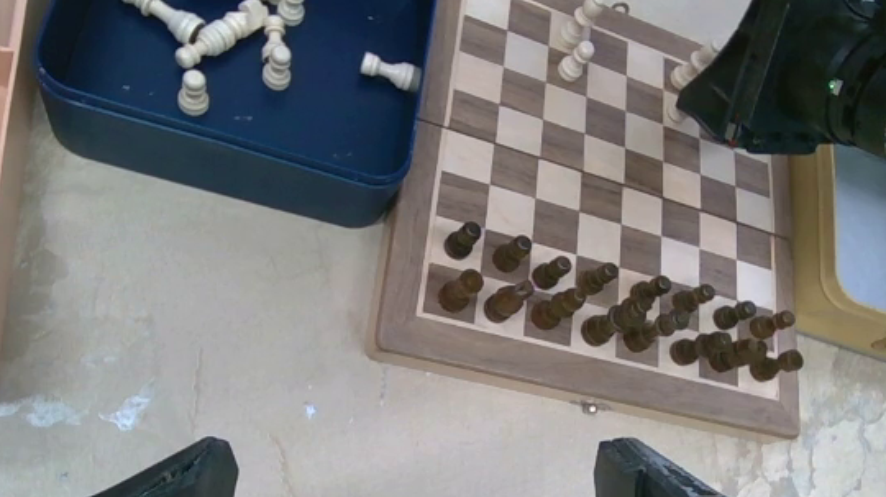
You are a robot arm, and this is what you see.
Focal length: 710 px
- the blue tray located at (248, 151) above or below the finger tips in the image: above
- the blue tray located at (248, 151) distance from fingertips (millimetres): 248
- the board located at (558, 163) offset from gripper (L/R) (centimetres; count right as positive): 7.1
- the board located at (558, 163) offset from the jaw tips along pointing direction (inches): 11.9
